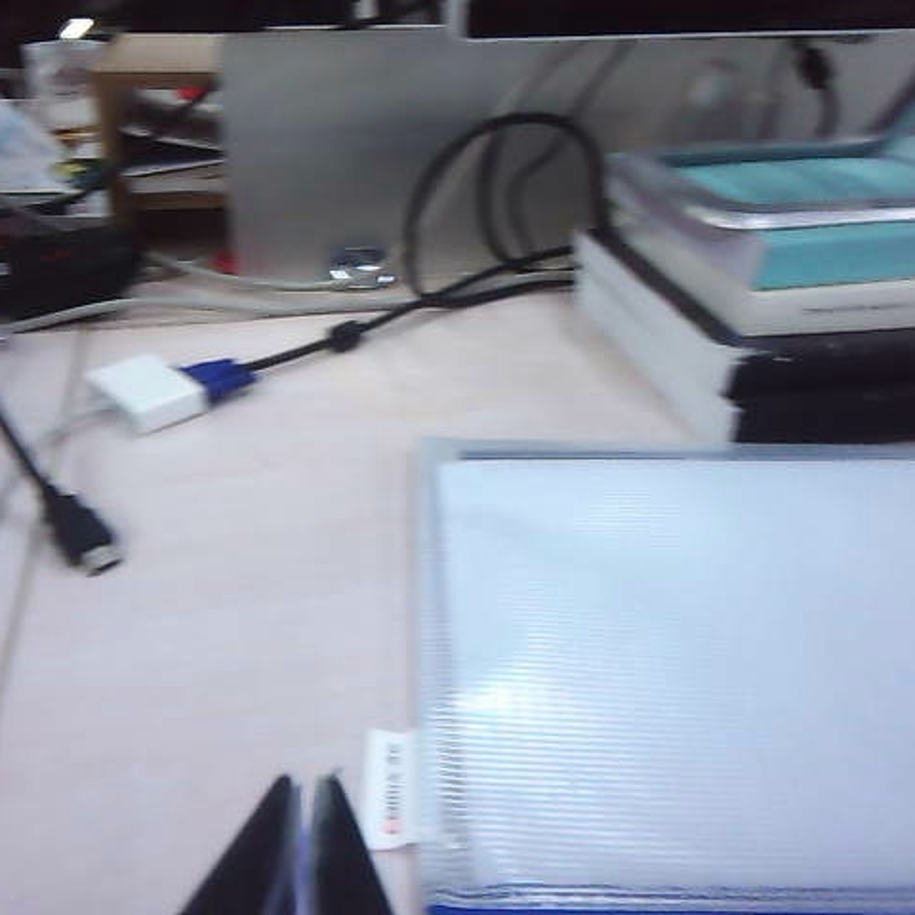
- Were the white adapter seen at (149, 391) moved across to the gripper's other side, would it appear left of the gripper in the image?
A. no
B. yes
- A. no
- Suppose the photo fades out column by column, beginning on the left. Is the black plug seen at (81, 540) gone before the middle of the picture?
A. yes
B. no
- A. yes
- If I slice the image with a vertical cut through the gripper, which piece, right or left, would not contain the black plug seen at (81, 540)?
A. right
B. left
- A. right
- Would the white adapter seen at (149, 391) appear on the left or right if this photo were shown unmirrored?
A. right
B. left
- B. left
